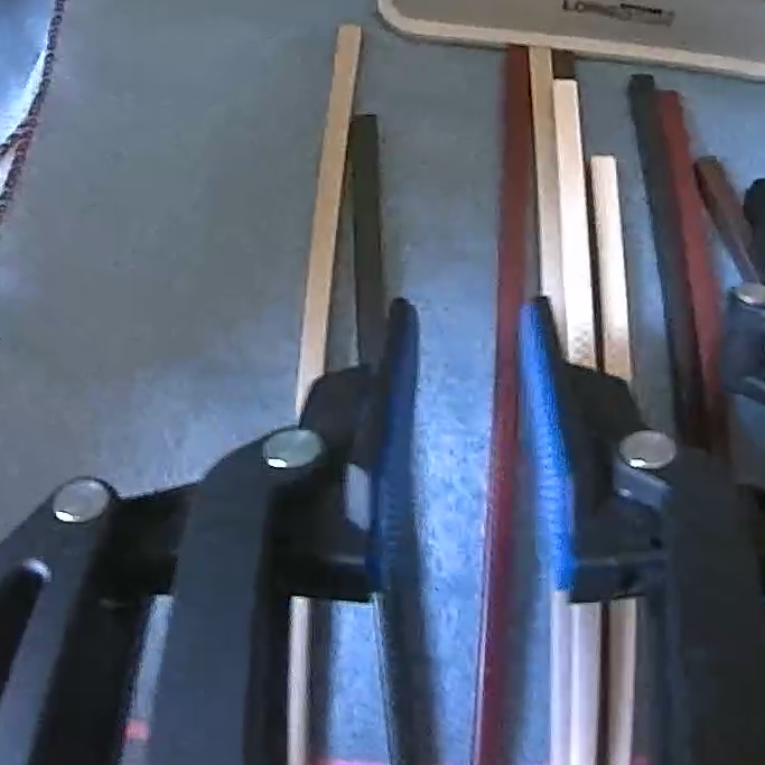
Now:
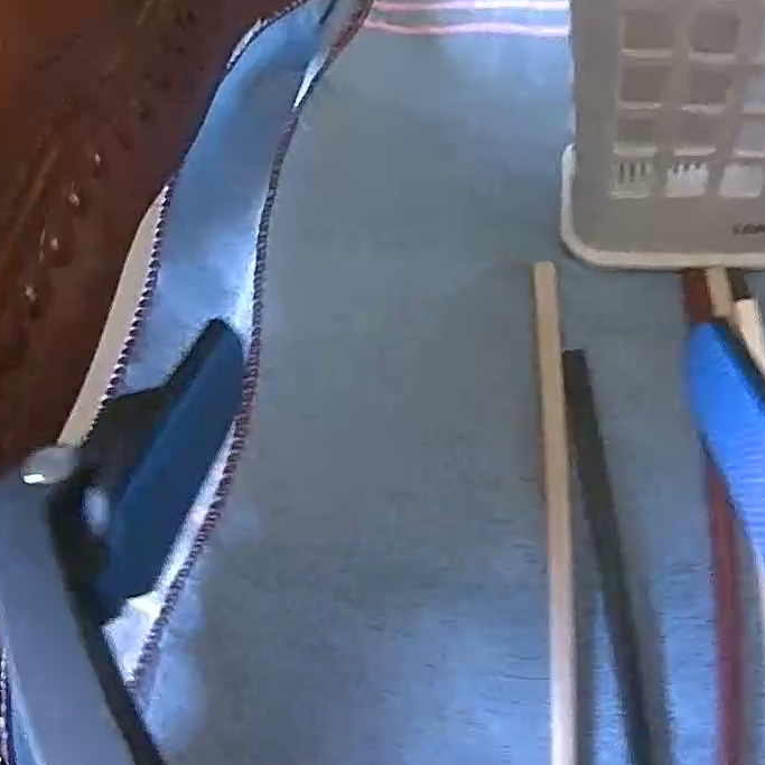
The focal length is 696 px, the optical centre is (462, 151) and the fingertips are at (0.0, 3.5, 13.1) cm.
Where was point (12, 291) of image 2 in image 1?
out of view
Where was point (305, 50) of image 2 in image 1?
out of view
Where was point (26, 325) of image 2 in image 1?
out of view
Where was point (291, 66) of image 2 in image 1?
out of view
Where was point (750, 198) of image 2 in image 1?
out of view
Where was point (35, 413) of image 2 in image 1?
out of view
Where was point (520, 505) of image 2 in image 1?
[284, 276]
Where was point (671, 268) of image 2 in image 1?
[492, 44]
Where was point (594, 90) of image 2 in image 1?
out of view
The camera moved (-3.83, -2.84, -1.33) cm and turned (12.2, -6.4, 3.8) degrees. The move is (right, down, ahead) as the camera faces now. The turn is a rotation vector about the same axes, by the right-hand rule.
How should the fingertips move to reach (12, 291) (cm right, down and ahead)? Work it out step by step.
Match in image 1: out of view, so can't triangulate
Depth ~ 12.5 cm
Right of the camera ~ -9.7 cm
Down from the camera ~ 3.0 cm
From the fingertips = (right, down, depth) - fingertips = (-9.7, 3.0, 12.5) - (0.0, 3.5, 13.1) = (-9.7, -0.5, -0.6) cm
Would the fingertips close on that exact spot? no
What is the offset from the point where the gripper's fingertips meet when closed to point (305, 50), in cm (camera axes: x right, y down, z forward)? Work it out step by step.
Match in image 1: out of view, so can't triangulate
Depth ~ 30.0 cm
Right of the camera ~ -7.0 cm
Down from the camera ~ -4.4 cm
From the fingertips = (right, down, depth) - fingertips = (-7.0, -4.4, 30.0) - (0.0, 3.5, 13.1) = (-7.0, -7.9, 16.9) cm
Would the fingertips close on that exact spot? no
